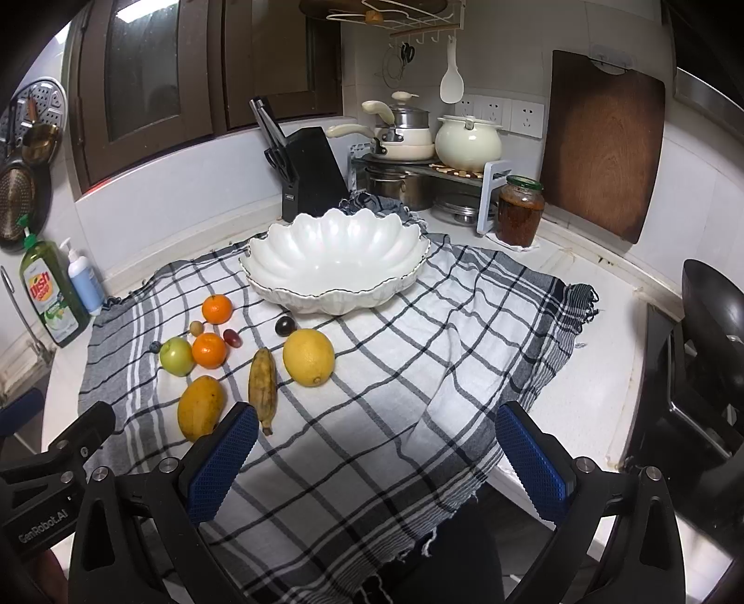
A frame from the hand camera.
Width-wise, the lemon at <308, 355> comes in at 5 cm.
